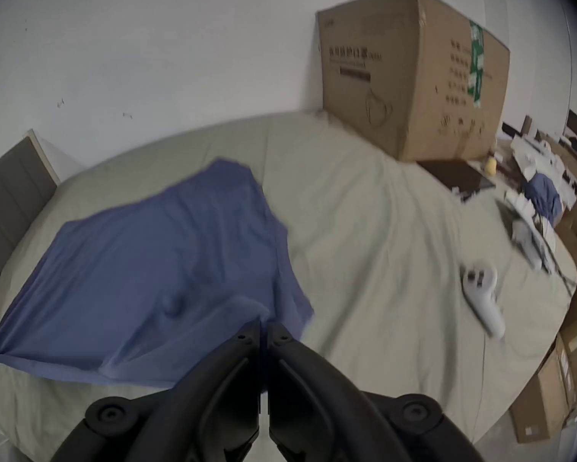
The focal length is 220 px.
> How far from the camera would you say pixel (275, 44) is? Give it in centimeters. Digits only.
71
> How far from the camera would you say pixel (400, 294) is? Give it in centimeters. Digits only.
28
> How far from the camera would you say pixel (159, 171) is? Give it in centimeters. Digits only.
58
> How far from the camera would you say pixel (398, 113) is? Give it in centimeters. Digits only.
50
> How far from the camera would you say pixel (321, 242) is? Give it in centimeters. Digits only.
35
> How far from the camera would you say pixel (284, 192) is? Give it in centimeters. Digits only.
45
